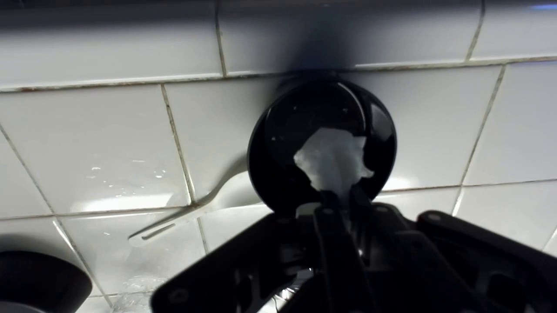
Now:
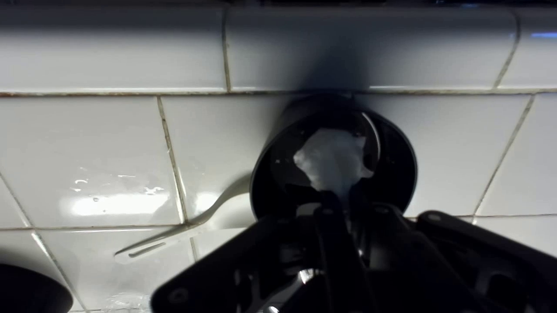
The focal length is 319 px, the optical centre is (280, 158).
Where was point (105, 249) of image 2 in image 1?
[119, 233]
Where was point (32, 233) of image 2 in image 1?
[53, 220]
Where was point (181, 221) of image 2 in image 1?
[188, 202]
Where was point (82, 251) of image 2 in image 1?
[98, 235]
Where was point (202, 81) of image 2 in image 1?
[200, 68]
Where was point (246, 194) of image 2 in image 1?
[246, 174]
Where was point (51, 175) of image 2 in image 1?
[69, 163]
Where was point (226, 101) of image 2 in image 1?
[223, 85]
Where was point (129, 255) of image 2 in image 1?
[142, 238]
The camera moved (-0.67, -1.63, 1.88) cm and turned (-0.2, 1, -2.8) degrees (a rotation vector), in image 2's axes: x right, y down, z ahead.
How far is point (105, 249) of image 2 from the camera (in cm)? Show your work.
In image 1: (119, 233)
Lens distortion: small
Without the rotation = (119, 233) rotated by (0.2, -1, 2.8) degrees = (109, 224)
Disparity in y = 224 − 249 = -25 px
Pixels from centre = 224 − 158 = 66 px
Depth = (focal length × move down − pixels from centre × move ahead) / disparity = (319 × (-1.63) − 66 × 1.88) / (-25) = (-519.97 − 124.08) / (-25) = -644.05 / (-25) = 25.8 cm
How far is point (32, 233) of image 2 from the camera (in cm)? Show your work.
In image 1: (53, 220)
Lens distortion: small
Without the rotation = (53, 220) rotated by (0.2, -1, 2.8) degrees = (42, 208)
Disparity in y = 208 − 233 = -25 px
Pixels from centre = 208 − 158 = 50 px
Depth = (focal length × move down − pixels from centre × move ahead) / disparity = (319 × (-1.63) − 50 × 1.88) / (-25) = (-519.97 − 94) / (-25) = -613.97 / (-25) = 24.6 cm
